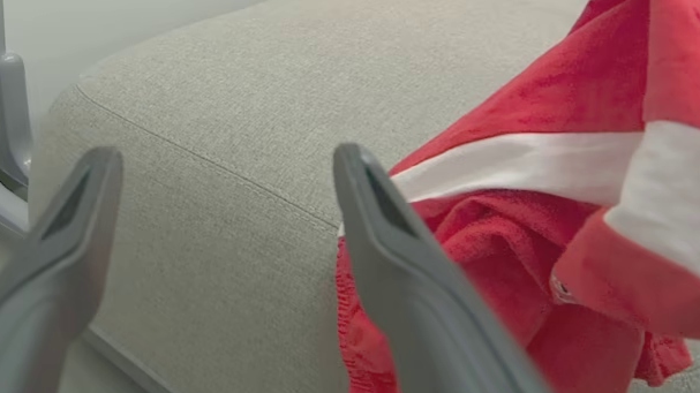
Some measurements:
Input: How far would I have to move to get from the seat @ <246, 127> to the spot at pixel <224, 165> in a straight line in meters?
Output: 0.039 metres
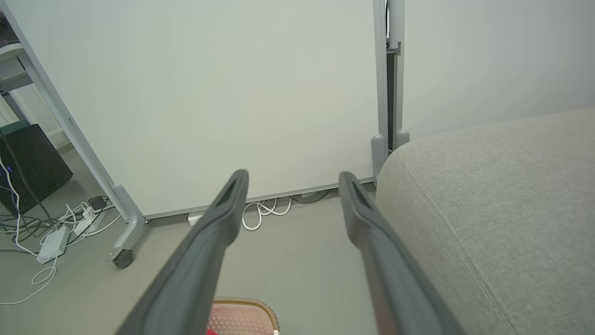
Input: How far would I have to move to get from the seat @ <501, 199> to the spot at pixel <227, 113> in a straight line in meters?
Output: 0.664 metres
